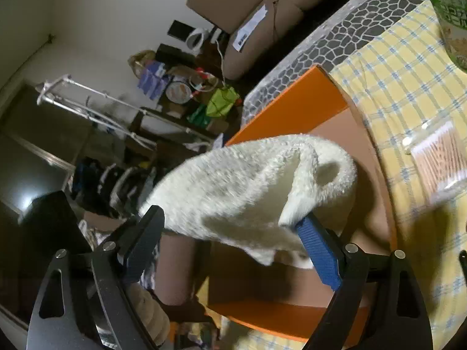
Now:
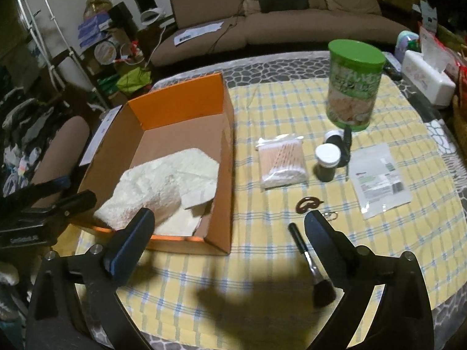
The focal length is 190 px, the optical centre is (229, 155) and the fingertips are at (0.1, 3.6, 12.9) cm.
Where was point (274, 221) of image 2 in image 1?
[445, 254]
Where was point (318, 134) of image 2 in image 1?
[461, 98]
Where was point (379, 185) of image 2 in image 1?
out of view
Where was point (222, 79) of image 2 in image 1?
[322, 70]
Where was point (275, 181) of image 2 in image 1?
[443, 200]
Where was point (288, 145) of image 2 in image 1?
[444, 136]
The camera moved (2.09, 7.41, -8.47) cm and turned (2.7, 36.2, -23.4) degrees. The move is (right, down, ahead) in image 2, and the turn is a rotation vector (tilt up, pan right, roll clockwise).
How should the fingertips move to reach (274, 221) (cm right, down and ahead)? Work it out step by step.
Same point in image 1: (445, 254)
Lens distortion: too large to triangulate
Estimated depth ≈ 23.9 cm
Right of the camera ≈ 6.0 cm
Down from the camera ≈ 8.9 cm
Offset = (right, down, depth) - fingertips = (6.0, 8.9, 23.9) - (0.1, 3.6, 12.9) = (5.9, 5.3, 11.0) cm
Between the fingers? no
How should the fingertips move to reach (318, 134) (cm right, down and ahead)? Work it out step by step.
Same point in image 1: (461, 98)
Lens distortion: too large to triangulate
Estimated depth ≈ 31.1 cm
Right of the camera ≈ 15.8 cm
Down from the camera ≈ -3.6 cm
Offset = (right, down, depth) - fingertips = (15.8, -3.6, 31.1) - (0.1, 3.6, 12.9) = (15.7, -7.2, 18.2) cm
Between the fingers? no
